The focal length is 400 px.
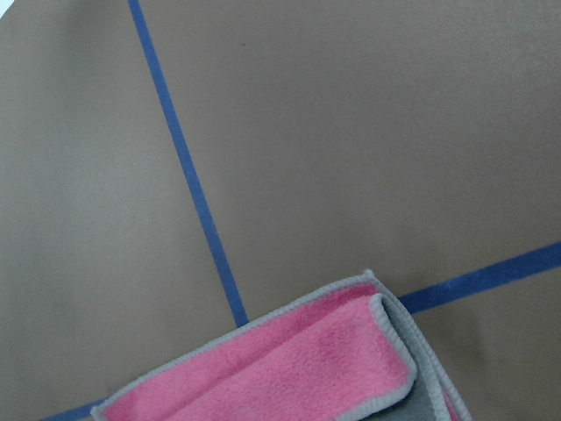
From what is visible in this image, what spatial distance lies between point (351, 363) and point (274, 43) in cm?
19.5

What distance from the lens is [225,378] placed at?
0.256 metres

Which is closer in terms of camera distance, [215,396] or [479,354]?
[479,354]

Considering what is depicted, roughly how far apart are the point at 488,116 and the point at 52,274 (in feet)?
1.186

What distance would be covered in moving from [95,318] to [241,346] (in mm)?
147

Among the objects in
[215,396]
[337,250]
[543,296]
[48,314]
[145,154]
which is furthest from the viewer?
[48,314]

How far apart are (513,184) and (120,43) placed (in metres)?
0.301

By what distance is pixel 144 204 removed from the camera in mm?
305

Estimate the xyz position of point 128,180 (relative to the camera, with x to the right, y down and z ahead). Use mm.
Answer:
(-119, -22, 315)

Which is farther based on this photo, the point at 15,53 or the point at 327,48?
the point at 15,53

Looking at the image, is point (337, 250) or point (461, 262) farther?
point (337, 250)

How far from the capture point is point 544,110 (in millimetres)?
182

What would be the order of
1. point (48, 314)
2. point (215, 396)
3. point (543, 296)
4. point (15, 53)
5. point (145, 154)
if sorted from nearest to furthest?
1. point (543, 296)
2. point (215, 396)
3. point (145, 154)
4. point (48, 314)
5. point (15, 53)

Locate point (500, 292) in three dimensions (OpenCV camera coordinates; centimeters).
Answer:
(10.2, 3.9, 18.7)

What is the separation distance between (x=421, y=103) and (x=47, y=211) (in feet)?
1.085

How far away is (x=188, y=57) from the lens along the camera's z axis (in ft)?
0.949

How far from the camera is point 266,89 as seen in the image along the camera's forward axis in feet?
0.838

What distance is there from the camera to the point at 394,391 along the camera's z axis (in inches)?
7.72

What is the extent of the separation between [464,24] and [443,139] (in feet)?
0.189

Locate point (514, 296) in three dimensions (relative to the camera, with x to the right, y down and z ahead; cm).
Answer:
(10.7, 4.0, 18.4)

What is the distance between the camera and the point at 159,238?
0.973 feet

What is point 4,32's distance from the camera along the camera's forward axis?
419 millimetres

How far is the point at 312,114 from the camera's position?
23.9cm
